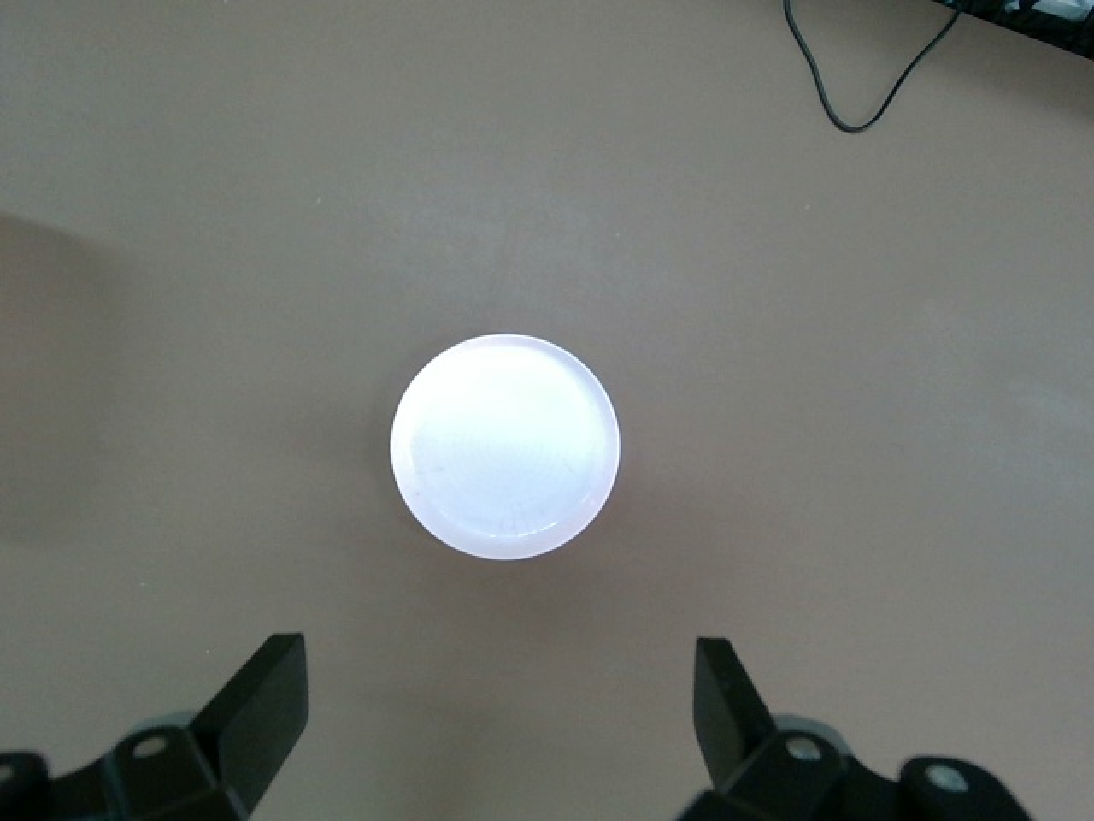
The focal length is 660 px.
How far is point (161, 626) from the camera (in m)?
0.557
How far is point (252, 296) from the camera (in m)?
0.530
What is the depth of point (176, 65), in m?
0.507
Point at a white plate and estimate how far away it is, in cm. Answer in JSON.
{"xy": [506, 428], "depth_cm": 54.7}
